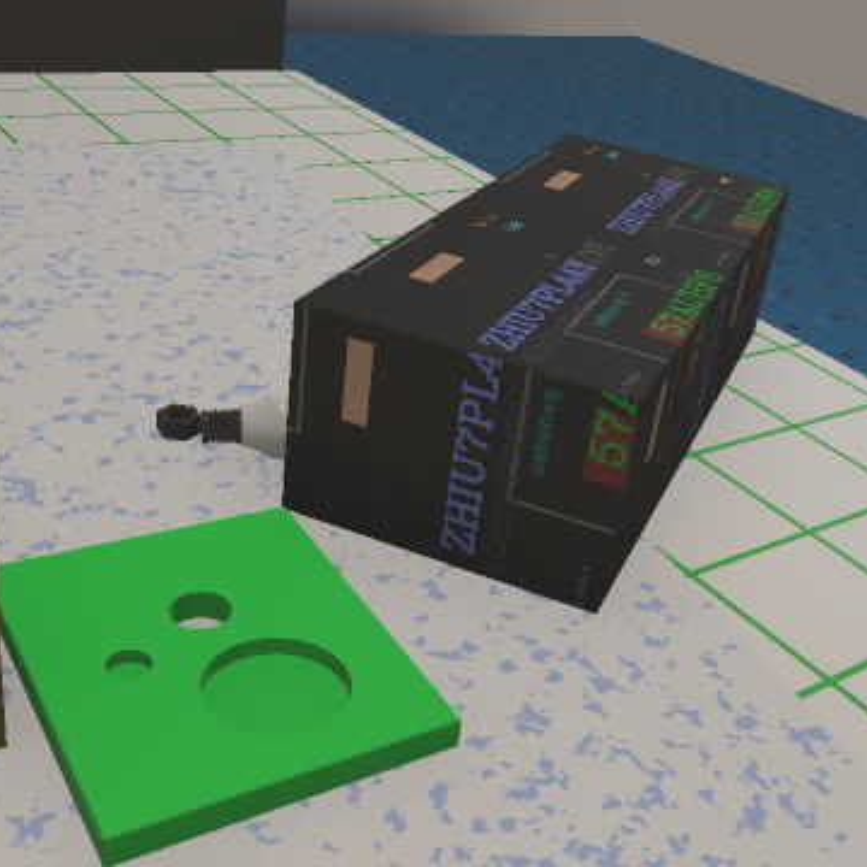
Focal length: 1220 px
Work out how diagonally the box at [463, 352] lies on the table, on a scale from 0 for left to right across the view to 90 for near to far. 66 deg
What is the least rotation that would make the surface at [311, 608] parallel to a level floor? 0 deg
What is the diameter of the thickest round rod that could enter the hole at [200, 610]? 1.6 cm
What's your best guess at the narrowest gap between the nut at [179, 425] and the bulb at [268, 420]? 0.7 cm
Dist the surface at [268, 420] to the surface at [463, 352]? 8.9 cm
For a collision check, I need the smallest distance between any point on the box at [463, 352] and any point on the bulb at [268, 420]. 0.6 cm
